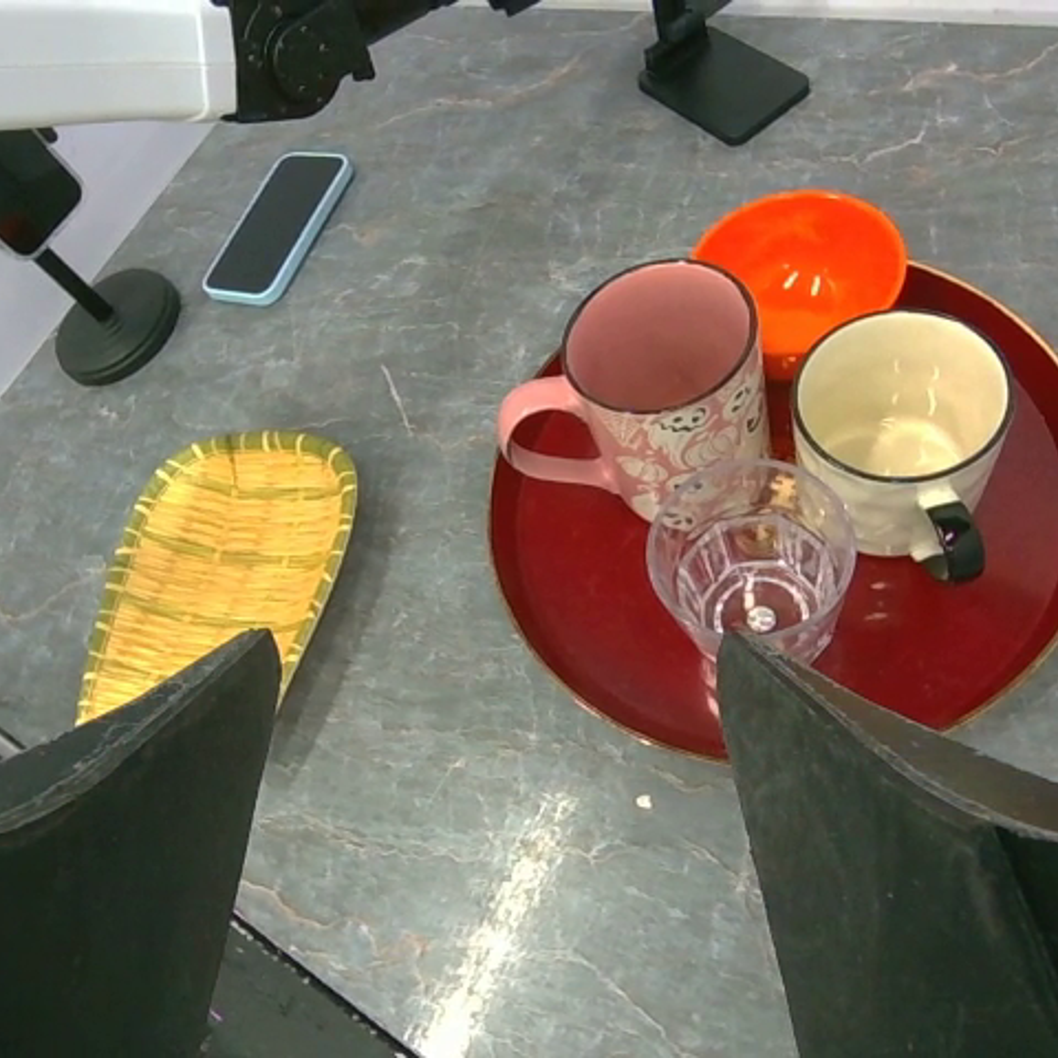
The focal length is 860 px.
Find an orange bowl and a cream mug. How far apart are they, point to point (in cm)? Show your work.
Orange bowl: at (816, 254), depth ≈ 47.0 cm
Cream mug: at (900, 397), depth ≈ 41.2 cm
Difference across the image ≈ 9.0 cm
Depth difference = 47.0 - 41.2 = 5.8 cm
Total distance = sqrt(difference across the image^2 + depth difference^2) = sqrt(9.0^2 + 5.8^2) = 10.7 cm
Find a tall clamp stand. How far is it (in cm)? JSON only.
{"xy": [704, 76], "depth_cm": 61.8}
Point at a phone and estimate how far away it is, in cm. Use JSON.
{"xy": [270, 243], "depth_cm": 68.5}
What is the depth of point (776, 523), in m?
0.406
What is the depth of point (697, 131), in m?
0.605
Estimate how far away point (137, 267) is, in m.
0.723
